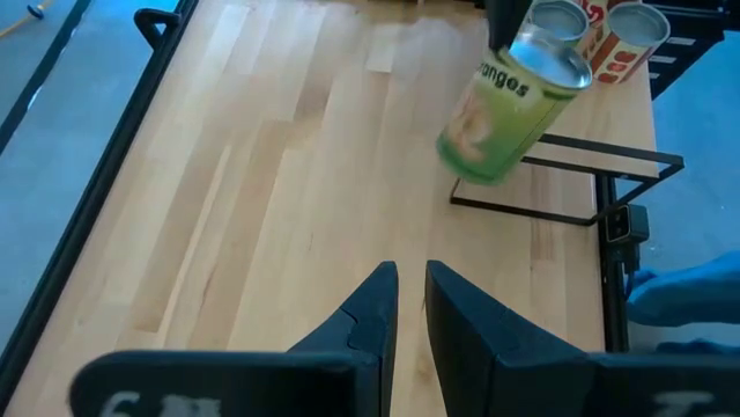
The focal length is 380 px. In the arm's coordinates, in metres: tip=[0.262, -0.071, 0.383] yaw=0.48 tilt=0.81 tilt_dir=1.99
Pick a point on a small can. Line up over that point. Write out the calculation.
Small can: pixel (559, 24)
Spot straight below the gripper: (363, 369)
Gap right in the picture ≈ 0.205 m
Gap up in the picture ≈ 0.333 m
Picture right, in the arm's axes = (cos(yaw), sin(yaw)) = (cos(0.48), sin(0.48)) = (0.887, 0.462)
Picture up, in the arm's axes = (-sin(yaw), cos(yaw)) = (-0.462, 0.887)
Move = gap right · picture right + gap up · picture up = 0.205 · (0.887, 0.462) + 0.333 · (-0.462, 0.887) = (0.028, 0.390) m
Goal = tip + move = (0.262, -0.071) + (0.028, 0.390) = (0.290, 0.319) m
Length of the move = √(0.028² + 0.390²) = 0.391 m
Lined up before moving (within 0.02 m)? 0.391 ≥ 0.02, so no
